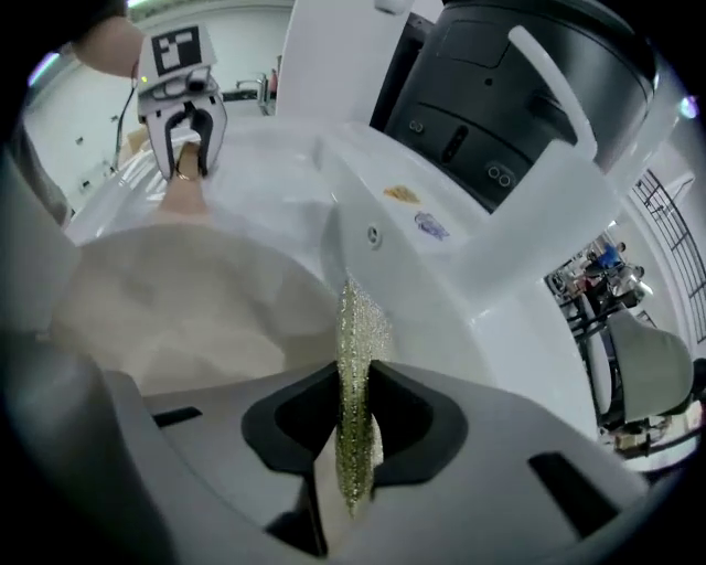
Could you estimate how far pixel (442, 307) is from the camera? Roughly is fine. Answer in a sentence. I'd say 0.11 metres.
Give a pixel on the scrubber, and its distance along the optical axis in m. Don't guess: give "none" if it isn't shown. (354, 354), 0.09 metres
